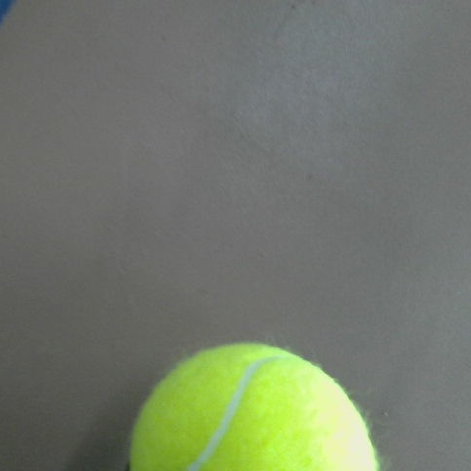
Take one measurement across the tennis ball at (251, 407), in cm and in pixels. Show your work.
True span ≈ 7.5 cm
Opposite edges: (143, 407), (354, 407)
Apparent span = 354 - 143 = 211 px
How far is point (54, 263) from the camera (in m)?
0.22
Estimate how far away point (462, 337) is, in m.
0.23
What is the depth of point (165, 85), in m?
0.23
